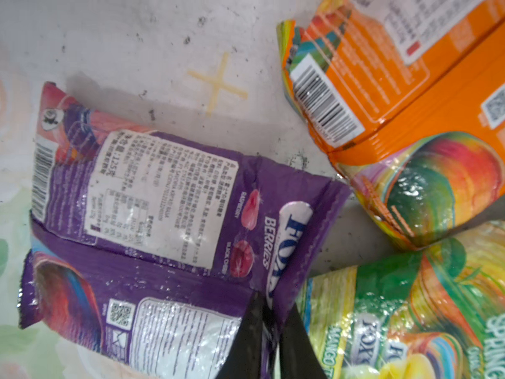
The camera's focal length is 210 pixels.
| TCP vertical move in camera frame for the crinkly purple packet at <173, 226> | up |
| the green packet at <465, 308> from gripper fingertips | 3 inches |
| the crinkly purple packet at <173, 226> left/right of gripper | left |
